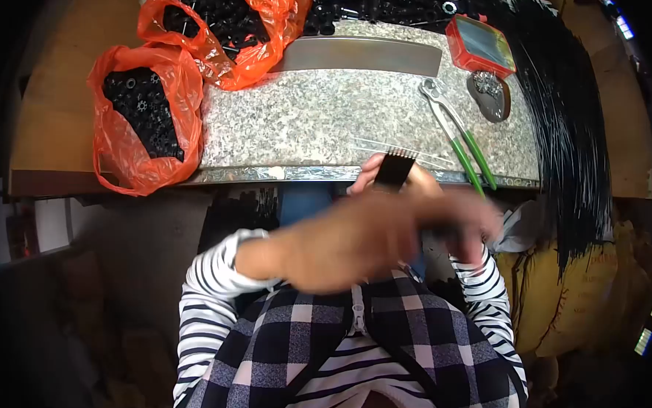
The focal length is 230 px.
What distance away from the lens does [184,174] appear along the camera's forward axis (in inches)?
11.24

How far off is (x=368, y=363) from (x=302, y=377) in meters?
0.056

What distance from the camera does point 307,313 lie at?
0.202 m

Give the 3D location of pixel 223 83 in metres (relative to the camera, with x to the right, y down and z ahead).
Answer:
(-0.158, -0.185, 0.287)

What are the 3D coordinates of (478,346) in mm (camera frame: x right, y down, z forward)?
(148, 139, 149)

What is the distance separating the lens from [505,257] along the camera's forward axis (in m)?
0.862

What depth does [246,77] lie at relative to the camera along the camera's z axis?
0.909 feet

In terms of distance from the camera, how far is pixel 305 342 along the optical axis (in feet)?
0.568

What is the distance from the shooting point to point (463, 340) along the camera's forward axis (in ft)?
0.539

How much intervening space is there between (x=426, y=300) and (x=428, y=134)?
0.229 metres

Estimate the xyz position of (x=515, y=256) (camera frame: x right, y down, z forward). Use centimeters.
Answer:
(96.8, 26.8, 83.2)

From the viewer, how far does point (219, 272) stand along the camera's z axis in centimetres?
20.2

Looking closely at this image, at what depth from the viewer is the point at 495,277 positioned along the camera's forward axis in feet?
0.869

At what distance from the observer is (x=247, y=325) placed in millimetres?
210

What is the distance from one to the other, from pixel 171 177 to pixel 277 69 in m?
0.223
